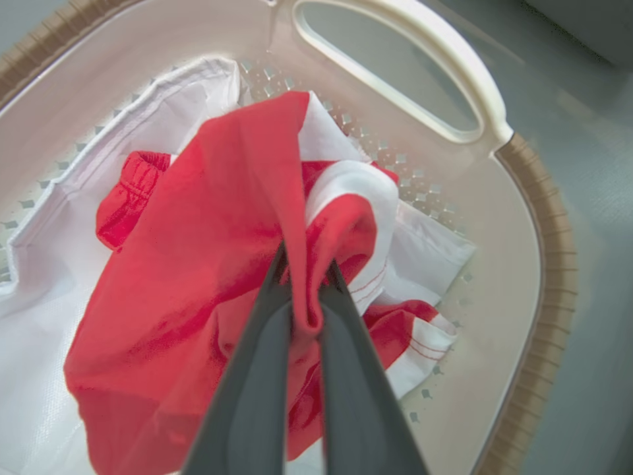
the basket located at (x=539, y=276)/the point at (x=450, y=259) closer to camera: the basket located at (x=539, y=276)
measured depth of the point at (x=386, y=155): 18.1 cm
depth reading for the point at (x=60, y=128): 14.5 cm
the point at (x=622, y=168) camera range: 34.3 cm
viewer distance to the point at (x=531, y=338): 13.0 cm
